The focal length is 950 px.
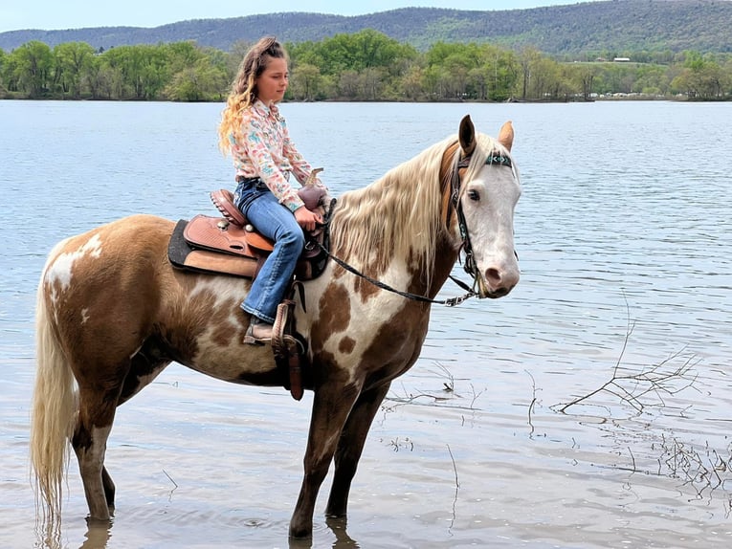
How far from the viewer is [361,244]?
4.96 meters

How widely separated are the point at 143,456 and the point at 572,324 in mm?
6424

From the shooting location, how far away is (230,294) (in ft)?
16.4

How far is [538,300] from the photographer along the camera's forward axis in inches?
520

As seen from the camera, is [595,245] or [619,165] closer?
[595,245]

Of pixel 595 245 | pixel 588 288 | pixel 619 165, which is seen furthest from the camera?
pixel 619 165

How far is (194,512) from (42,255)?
38.8 feet

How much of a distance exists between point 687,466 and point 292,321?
3428mm

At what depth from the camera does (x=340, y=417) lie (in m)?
4.93

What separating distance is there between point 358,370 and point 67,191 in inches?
1030

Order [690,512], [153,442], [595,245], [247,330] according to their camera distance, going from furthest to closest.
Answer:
[595,245]
[153,442]
[690,512]
[247,330]

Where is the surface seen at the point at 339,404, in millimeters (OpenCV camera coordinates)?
(-138, 667, 4894)

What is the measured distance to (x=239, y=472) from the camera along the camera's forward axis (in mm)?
6640

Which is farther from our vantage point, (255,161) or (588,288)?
(588,288)

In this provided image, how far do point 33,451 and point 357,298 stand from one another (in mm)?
2030

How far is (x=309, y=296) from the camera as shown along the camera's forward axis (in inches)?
194

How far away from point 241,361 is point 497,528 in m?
1.97

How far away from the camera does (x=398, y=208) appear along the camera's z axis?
191 inches

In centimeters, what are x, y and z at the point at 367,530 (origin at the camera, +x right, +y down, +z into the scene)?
(1, 153, 571)

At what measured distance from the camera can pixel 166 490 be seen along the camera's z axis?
247 inches

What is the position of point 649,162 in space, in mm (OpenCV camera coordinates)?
(11885, -4718, 39943)

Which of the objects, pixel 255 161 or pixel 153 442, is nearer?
pixel 255 161

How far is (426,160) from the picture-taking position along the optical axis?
15.6 ft
